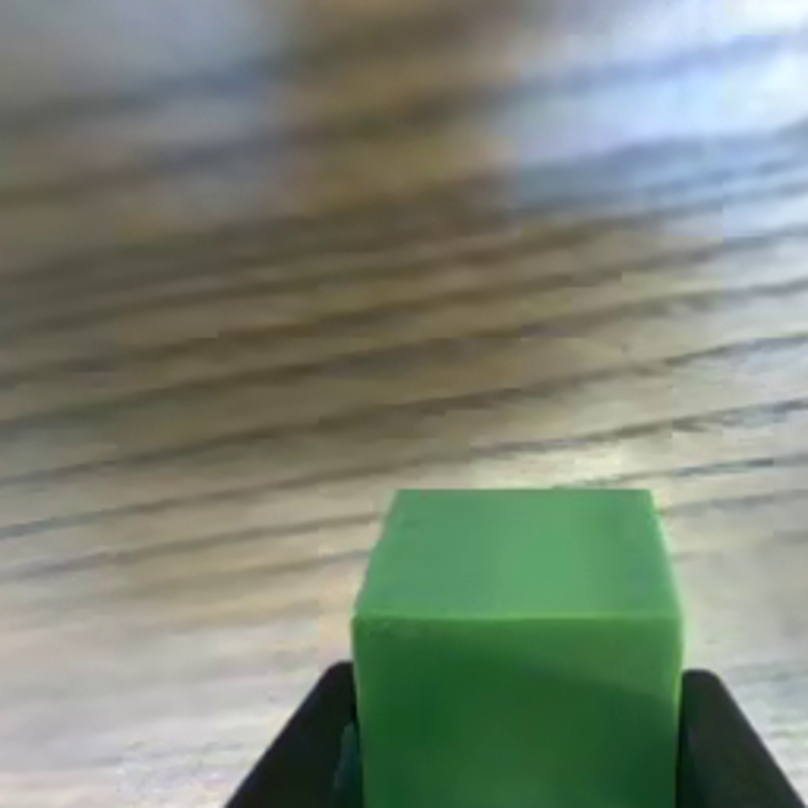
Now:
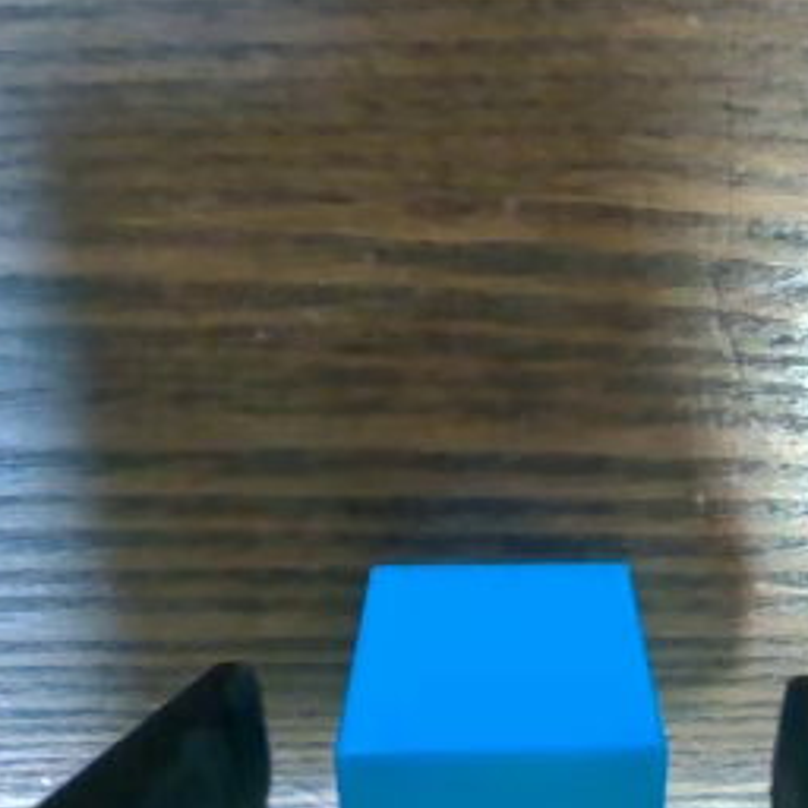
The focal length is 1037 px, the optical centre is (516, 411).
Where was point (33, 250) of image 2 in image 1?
out of view
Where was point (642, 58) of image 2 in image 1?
out of view
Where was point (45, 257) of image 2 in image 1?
out of view
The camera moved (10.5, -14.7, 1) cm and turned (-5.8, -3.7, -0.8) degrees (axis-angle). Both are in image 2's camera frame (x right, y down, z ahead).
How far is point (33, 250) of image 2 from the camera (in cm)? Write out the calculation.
In image 1: out of view, so can't triangulate
Estimated depth: about 8.9 cm
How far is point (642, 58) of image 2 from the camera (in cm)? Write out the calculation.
In image 1: out of view, so can't triangulate
Estimated depth: about 8.5 cm
